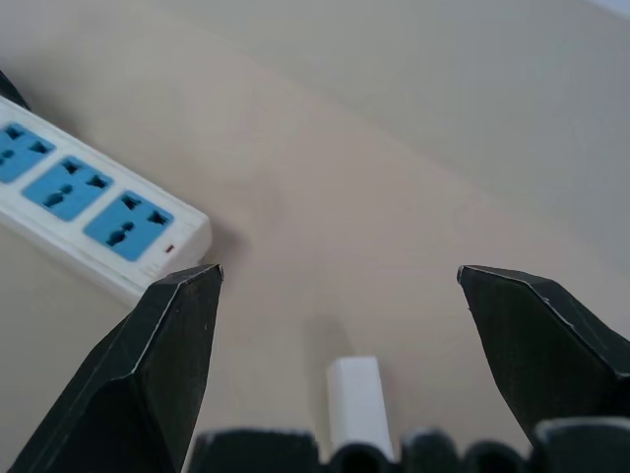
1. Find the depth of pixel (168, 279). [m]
Approximately 0.08 m.
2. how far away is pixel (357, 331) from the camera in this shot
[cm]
The depth is 23 cm.
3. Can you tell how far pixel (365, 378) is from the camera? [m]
Pixel (365, 378) sits about 0.20 m away.
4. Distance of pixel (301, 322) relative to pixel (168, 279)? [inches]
Looks like 6 in.
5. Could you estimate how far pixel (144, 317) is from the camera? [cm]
Estimated at 7 cm.
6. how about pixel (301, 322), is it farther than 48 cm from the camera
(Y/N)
N
